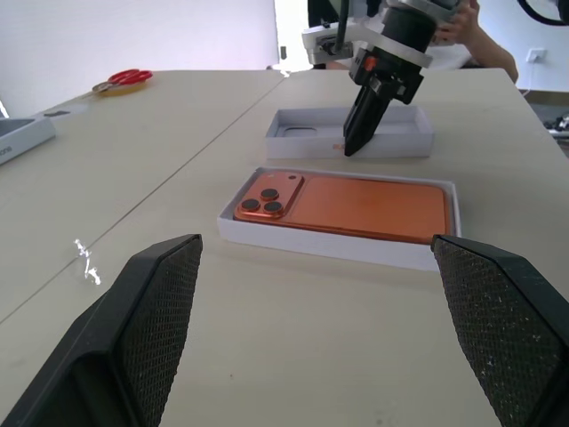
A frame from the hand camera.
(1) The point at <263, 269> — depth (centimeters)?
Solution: 25.2 centimeters
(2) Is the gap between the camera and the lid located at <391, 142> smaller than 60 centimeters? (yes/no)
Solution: yes
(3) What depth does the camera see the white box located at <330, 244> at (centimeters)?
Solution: 25.0 centimeters
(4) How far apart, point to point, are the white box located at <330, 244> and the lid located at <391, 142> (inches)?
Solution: 6.9 inches
